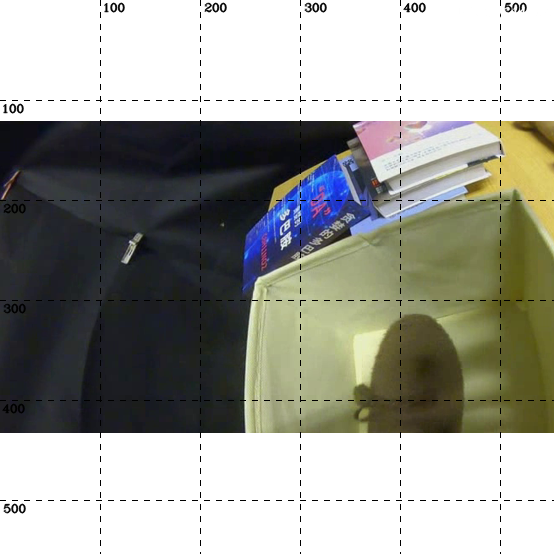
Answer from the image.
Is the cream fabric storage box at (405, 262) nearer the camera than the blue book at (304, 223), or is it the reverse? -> cream fabric storage box
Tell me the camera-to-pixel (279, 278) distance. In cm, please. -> 22.2
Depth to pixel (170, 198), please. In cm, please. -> 82.2
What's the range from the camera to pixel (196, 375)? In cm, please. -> 81.4
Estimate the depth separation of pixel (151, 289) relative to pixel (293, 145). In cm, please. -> 18.2
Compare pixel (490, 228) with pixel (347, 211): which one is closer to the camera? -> pixel (490, 228)
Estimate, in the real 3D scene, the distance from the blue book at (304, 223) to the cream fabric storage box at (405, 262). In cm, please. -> 26.6
